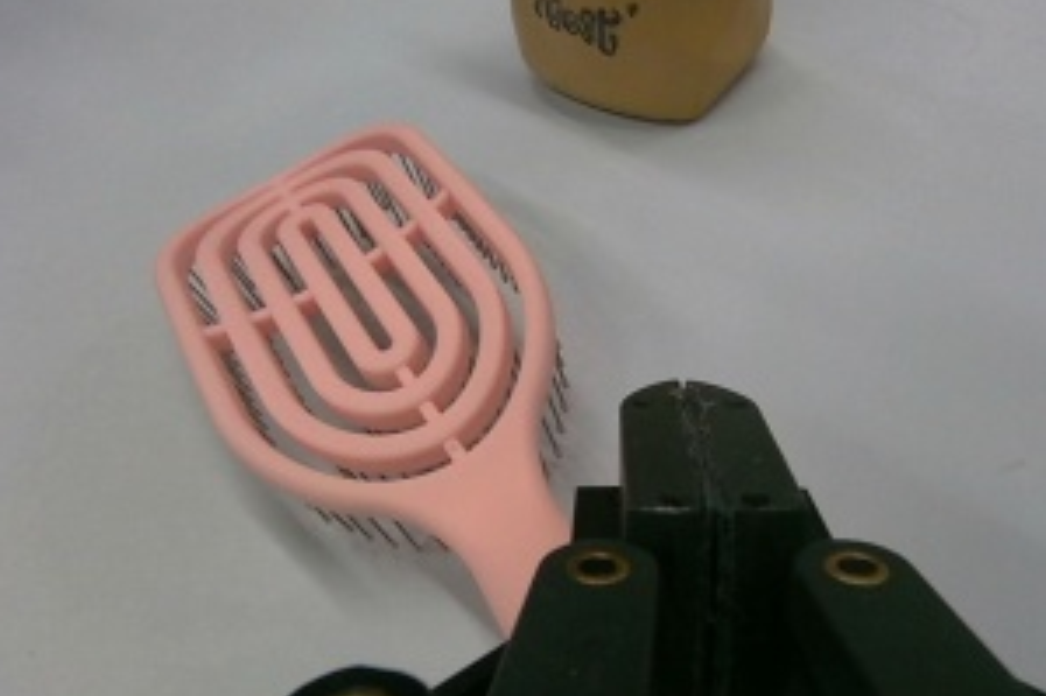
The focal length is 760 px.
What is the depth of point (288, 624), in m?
0.156
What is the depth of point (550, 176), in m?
0.234
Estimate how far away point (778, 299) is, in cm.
19.6
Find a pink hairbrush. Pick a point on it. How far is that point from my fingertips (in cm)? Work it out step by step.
Where the fingertips would meet: pixel (678, 442), depth ≈ 11.2 cm
Pink hairbrush: pixel (355, 292), depth ≈ 17.3 cm
Ahead = object depth - fingertip depth = 17.3 - 11.2 = 6.1 cm
Right of the fingertips ≈ -6.9 cm
Down from the fingertips ≈ -3.1 cm
Straight-line distance = sqrt(ahead^2 + right^2 + down^2) = sqrt(6.1^2 + (-6.9)^2 + (-3.1)^2) = 9.7 cm
